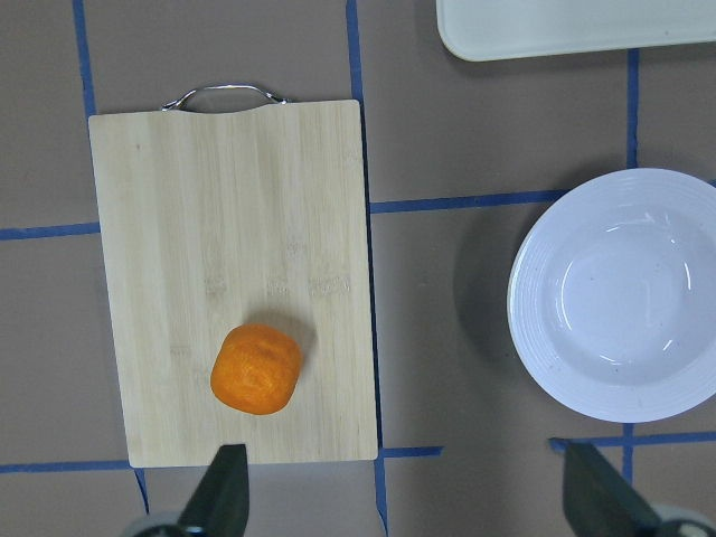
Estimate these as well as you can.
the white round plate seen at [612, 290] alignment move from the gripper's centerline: 8.4 in to the right / 0.2 in up.
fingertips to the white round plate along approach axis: 12.4 in.
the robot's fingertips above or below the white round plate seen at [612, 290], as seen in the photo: Below.
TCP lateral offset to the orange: 3.8 in to the left.
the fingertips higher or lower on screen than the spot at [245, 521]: Higher.
